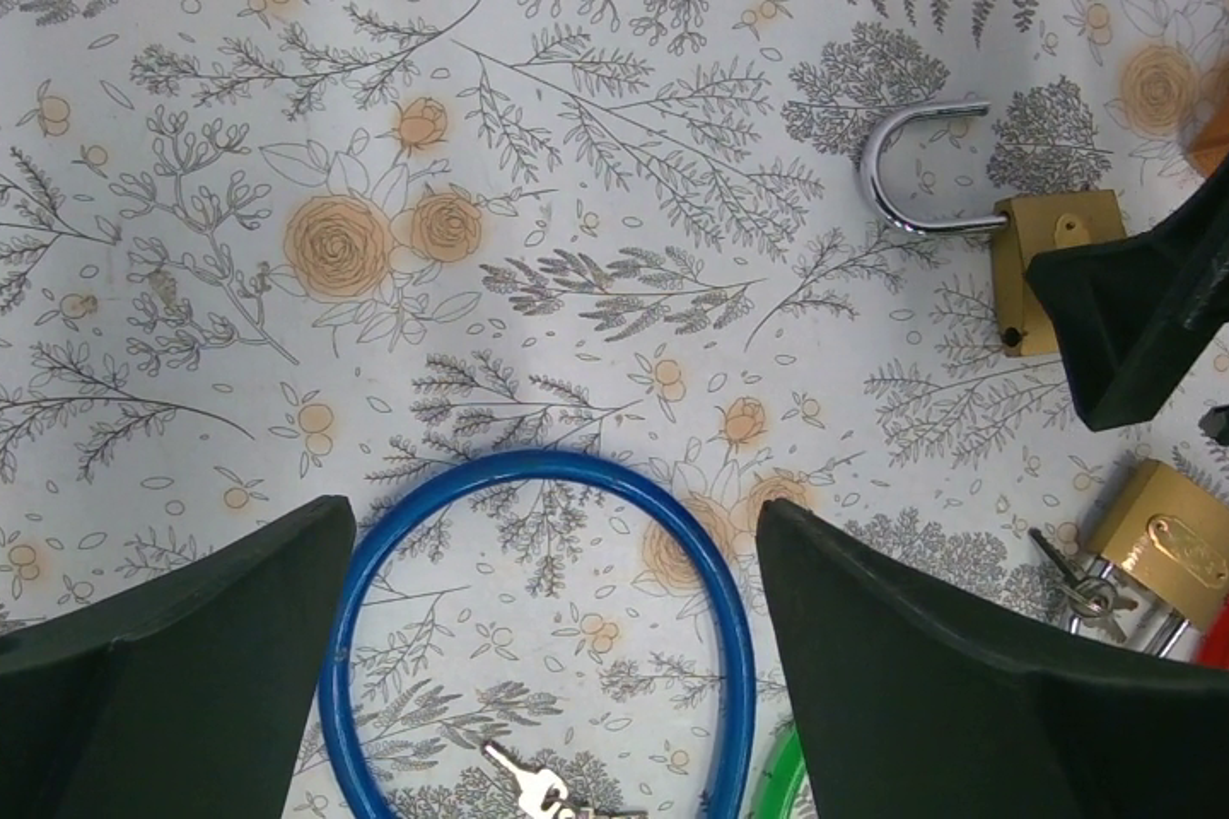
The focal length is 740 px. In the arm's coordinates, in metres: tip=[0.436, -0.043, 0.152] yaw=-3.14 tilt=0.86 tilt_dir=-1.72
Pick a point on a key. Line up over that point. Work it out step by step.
Key: at (543, 789)
Spot straight below the gripper: (501, 455)
Offset right in the picture ≈ 0.019 m
Offset up in the picture ≈ -0.140 m
Picture right, in the arm's axes = (cos(yaw), sin(yaw)) = (cos(-3.14), sin(-3.14)) = (-1.000, -0.002)
Picture up, in the arm's axes = (-sin(yaw), cos(yaw)) = (0.002, -1.000)
Move = offset right × picture right + offset up × picture up = 0.019 × (-1.000, -0.002) + (-0.140) × (0.002, -1.000) = (-0.019, 0.140) m
Goal = tip + move = (0.436, -0.043) + (-0.019, 0.140) = (0.417, 0.097) m
Length of the move = √((-0.019)² + 0.140²) = 0.141 m
Lined up to begin with (within 0.02 m)? 0.141 ≥ 0.02, so no
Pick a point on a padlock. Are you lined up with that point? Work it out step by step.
Padlock: at (1060, 220)
Spot straight below the gripper: (501, 455)
Offset right in the picture ≈ 0.231 m
Offset up in the picture ≈ 0.097 m
Picture right, in the arm's axes = (cos(yaw), sin(yaw)) = (cos(-3.14), sin(-3.14)) = (-1.000, -0.002)
Picture up, in the arm's axes = (-sin(yaw), cos(yaw)) = (0.002, -1.000)
Move = offset right × picture right + offset up × picture up = 0.231 × (-1.000, -0.002) + 0.097 × (0.002, -1.000) = (-0.231, -0.097) m
Goal = tip + move = (0.436, -0.043) + (-0.231, -0.097) = (0.205, -0.140) m
Length of the move = √((-0.231)² + (-0.097)²) = 0.251 m
Lined up (within 0.02 m)? 0.251 ≥ 0.02, so no
